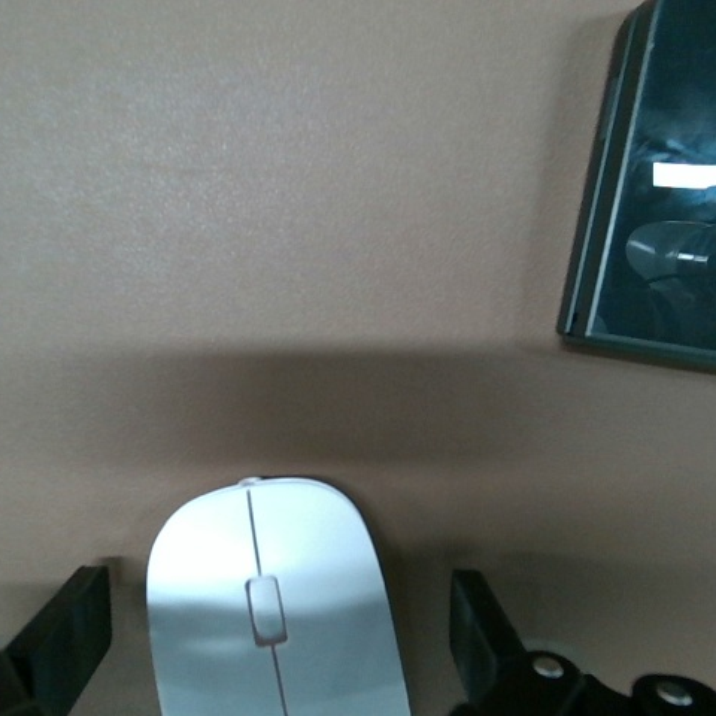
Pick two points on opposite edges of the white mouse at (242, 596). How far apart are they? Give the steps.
Actual size ≈ 6.0 cm
Opposite edges: (146, 596), (387, 596)
Apparent size = 387 - 146 = 241 px
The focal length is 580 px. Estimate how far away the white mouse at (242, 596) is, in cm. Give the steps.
Distance = focal length · actual size / apparent size = 580 · 6.0 / 241 = 14.4 cm
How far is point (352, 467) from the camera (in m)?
0.157
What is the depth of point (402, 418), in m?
0.156
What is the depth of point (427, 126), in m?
0.146
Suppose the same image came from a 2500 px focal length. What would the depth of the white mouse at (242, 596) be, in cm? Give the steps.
Distance = focal length · actual size / apparent size = 2500 · 6.0 / 241 = 62.2 cm
